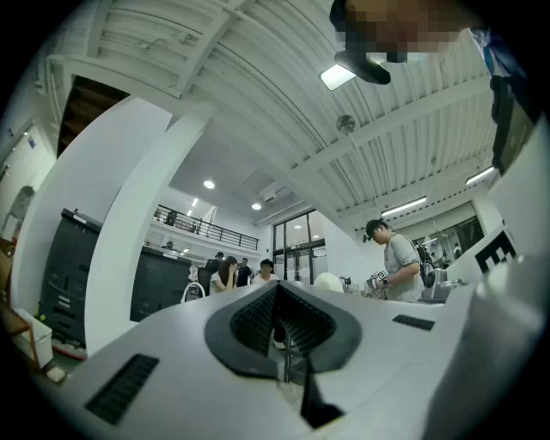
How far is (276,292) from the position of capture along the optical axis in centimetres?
9.7

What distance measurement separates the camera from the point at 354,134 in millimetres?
1236

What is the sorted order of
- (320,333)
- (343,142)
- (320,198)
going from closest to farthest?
(320,333) < (343,142) < (320,198)

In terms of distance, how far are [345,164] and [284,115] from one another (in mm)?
1123

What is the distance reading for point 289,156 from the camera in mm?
1689

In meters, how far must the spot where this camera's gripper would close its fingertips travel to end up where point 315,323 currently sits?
0.052

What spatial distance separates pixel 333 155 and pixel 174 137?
5.402ft

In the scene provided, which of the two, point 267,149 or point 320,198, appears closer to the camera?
point 267,149

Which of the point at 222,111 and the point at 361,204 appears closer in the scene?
the point at 222,111

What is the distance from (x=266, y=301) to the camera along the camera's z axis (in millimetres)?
86

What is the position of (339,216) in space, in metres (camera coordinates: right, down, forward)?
(1.458, -0.067, 2.769)

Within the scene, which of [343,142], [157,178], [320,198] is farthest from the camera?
[320,198]

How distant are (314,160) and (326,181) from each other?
23.99 inches

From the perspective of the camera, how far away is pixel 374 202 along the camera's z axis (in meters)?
2.327

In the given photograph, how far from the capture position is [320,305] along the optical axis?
0.210 feet

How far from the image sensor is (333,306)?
62mm

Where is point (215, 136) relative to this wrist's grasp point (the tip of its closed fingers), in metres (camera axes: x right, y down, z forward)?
(-0.669, -0.974, 1.108)

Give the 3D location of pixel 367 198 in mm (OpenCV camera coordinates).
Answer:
(1926, -438, 2349)

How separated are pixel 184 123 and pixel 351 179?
7.698 feet

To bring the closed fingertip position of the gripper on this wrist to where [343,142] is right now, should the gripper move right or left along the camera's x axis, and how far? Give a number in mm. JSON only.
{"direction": "right", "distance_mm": 821}

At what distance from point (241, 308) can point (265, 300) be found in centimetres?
2.5

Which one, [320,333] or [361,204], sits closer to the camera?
[320,333]

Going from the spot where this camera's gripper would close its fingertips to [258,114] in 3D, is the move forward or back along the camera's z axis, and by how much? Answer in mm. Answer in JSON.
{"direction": "forward", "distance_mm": 1062}

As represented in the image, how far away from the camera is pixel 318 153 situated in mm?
1541

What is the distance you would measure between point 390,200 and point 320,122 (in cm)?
215.7

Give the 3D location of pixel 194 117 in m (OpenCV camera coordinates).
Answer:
(-0.707, -0.900, 0.856)

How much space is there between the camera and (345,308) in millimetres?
58
